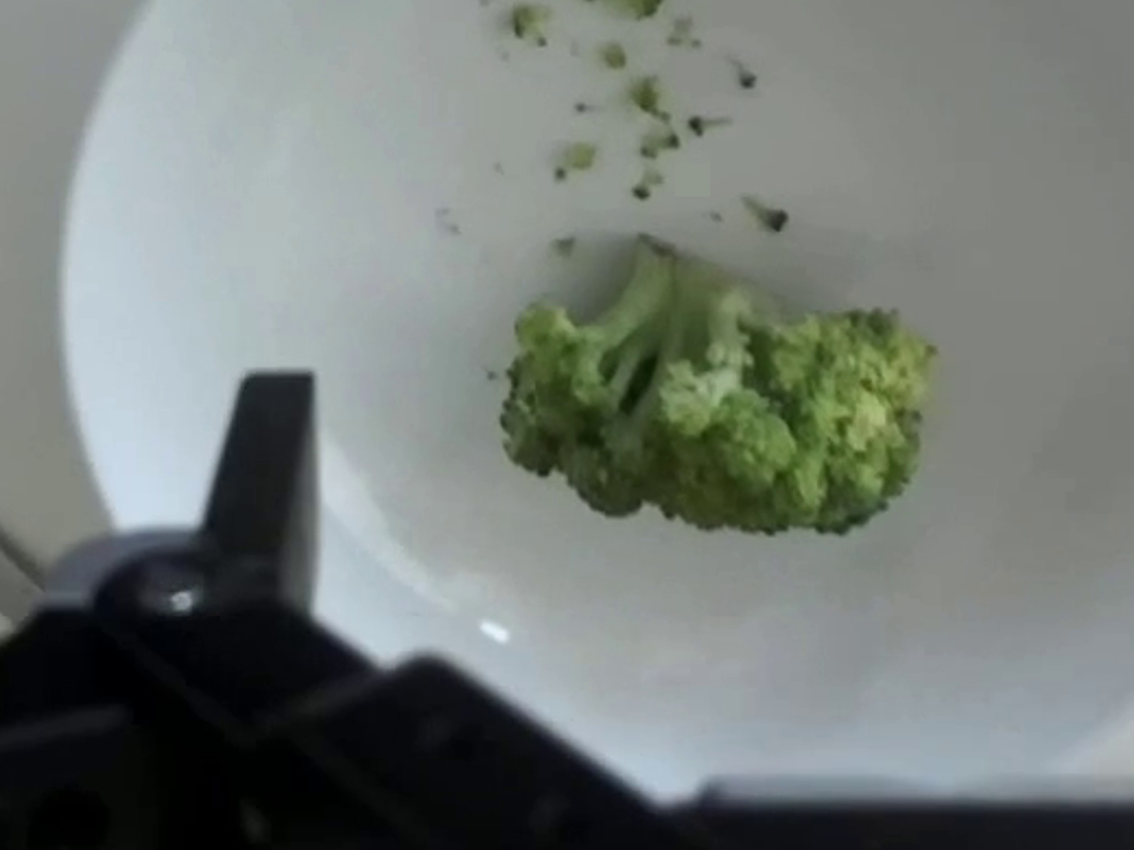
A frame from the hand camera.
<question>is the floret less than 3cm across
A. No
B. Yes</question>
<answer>A</answer>
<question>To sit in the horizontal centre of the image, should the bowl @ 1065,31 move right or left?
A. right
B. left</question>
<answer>B</answer>
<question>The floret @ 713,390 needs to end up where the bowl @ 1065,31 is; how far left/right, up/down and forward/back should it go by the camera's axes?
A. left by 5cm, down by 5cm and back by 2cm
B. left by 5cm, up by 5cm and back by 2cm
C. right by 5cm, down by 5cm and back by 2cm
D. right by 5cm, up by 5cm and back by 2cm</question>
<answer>D</answer>
